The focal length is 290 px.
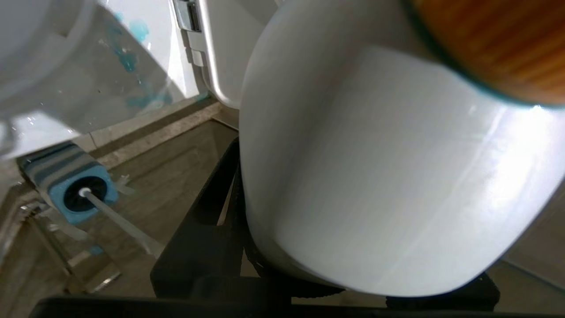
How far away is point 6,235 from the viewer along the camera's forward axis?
0.603 m

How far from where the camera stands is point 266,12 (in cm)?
25.9

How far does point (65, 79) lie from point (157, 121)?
0.611m

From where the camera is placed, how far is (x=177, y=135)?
0.869 metres

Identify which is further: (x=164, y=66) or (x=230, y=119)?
(x=230, y=119)

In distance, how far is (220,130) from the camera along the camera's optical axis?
915mm

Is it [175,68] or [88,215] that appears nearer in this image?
[175,68]

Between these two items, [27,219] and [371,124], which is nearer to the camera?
[371,124]

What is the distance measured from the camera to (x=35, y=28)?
0.888 ft

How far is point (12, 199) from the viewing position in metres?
0.611

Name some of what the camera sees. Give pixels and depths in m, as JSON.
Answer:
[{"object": "cleaner", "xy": [375, 176], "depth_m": 0.056}]

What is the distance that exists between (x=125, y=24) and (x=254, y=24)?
0.131 m

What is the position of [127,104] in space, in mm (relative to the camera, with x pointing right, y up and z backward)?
(-178, 63, -314)

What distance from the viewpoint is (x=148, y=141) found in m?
0.798

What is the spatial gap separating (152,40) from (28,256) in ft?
2.002

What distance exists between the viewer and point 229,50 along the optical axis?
0.999 feet

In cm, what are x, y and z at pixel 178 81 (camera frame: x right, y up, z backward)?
(-13.4, 10.0, -35.1)

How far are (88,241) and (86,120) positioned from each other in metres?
0.373
